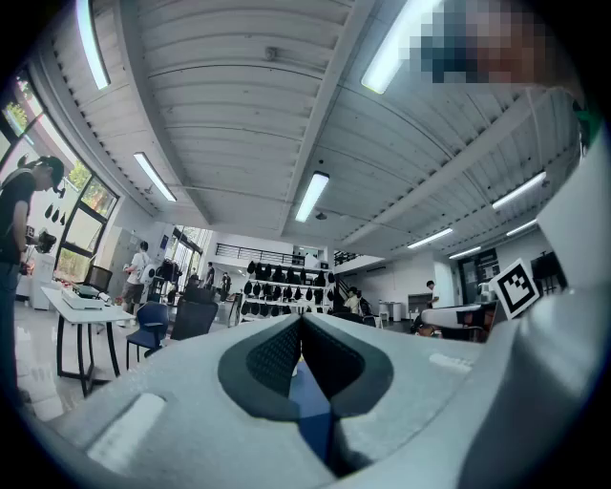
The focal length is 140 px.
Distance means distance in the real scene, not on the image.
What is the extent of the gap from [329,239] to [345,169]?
262.6 cm

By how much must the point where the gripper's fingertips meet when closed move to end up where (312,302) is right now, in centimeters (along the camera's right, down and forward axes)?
(21.8, 134.1, 307.8)

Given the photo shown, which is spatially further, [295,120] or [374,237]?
[374,237]

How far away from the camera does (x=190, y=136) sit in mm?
1359

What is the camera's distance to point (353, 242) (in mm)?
3881

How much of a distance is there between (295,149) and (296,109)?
0.518 meters

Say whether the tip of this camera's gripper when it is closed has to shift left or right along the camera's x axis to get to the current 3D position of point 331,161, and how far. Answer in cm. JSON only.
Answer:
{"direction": "right", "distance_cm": 38.8}

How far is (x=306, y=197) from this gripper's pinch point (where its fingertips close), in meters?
2.018

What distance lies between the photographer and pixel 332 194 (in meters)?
2.452

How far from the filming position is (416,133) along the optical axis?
1.194m

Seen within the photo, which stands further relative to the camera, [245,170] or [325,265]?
[325,265]

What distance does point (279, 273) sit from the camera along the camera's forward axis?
3.142 metres

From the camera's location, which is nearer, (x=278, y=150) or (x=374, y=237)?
(x=278, y=150)

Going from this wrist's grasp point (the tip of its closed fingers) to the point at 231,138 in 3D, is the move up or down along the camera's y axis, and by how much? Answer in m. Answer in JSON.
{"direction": "up", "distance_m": 1.375}

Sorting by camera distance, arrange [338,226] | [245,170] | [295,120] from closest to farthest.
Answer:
[295,120] < [245,170] < [338,226]

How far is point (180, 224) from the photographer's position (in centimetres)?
325.2

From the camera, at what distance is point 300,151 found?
1.551 meters

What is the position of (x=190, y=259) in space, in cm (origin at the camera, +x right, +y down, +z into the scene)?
(-446.0, 68.2, 486.5)

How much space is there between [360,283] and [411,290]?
2.488m

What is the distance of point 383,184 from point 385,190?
0.160 meters

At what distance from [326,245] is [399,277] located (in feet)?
11.926

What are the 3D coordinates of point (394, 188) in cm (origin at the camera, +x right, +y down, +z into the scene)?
(155.9, -91.1, 212.7)

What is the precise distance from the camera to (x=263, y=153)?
1.732m

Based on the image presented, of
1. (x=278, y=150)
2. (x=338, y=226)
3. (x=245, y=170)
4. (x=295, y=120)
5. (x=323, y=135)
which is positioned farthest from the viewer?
(x=338, y=226)

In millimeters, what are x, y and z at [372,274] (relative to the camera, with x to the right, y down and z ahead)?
(3280, 1525, 6296)

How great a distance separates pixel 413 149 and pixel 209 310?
10.467 feet

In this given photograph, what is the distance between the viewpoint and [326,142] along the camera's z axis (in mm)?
1552
